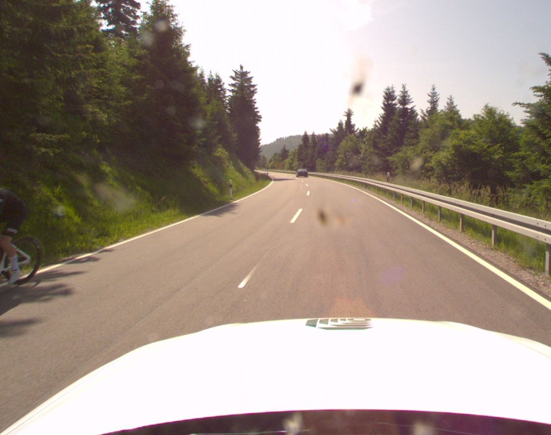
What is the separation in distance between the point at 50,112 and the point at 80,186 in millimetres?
2465

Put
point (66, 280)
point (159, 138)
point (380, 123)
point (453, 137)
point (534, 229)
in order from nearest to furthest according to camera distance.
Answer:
point (534, 229), point (66, 280), point (159, 138), point (453, 137), point (380, 123)

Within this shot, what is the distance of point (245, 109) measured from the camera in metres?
62.6

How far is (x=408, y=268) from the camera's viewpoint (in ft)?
19.7

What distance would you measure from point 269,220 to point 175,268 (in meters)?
5.81

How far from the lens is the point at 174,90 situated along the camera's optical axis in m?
22.2

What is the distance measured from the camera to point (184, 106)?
22.9 m

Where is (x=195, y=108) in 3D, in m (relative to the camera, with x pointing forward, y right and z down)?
(23.13, -4.41, -6.17)

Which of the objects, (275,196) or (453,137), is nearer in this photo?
(275,196)

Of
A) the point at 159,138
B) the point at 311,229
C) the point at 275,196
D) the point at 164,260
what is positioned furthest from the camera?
the point at 275,196

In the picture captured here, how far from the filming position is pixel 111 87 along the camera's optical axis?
20444 millimetres

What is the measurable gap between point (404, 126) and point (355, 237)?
42.4 metres

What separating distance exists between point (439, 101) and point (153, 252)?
154 feet

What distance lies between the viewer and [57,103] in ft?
42.1

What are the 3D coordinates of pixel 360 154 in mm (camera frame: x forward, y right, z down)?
(65747, 14602, -10393)

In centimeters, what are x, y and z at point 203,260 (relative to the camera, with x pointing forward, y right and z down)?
(724, -117, 68)

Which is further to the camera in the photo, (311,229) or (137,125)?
(137,125)

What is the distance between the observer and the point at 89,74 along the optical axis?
14.5 metres

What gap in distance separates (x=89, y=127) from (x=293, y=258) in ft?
46.6

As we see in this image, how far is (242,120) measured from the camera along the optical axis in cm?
6148

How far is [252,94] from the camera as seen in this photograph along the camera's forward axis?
68.4 m

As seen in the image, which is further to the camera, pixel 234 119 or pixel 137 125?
pixel 234 119

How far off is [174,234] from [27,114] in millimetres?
6820
